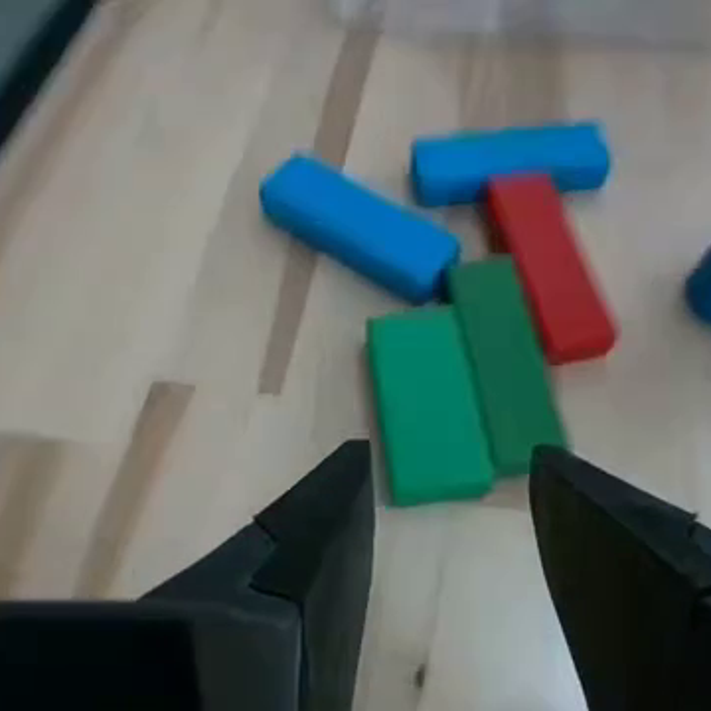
Input: If this photo were rotated 90 degrees clockwise, would the green block at x=421, y=378 end up above or below the red bar?
Output: above
Input: In image coordinates where x increases rightward, what sign, positive or negative, does the horizontal displacement from the red bar to the green block at x=421, y=378 have?
Output: negative
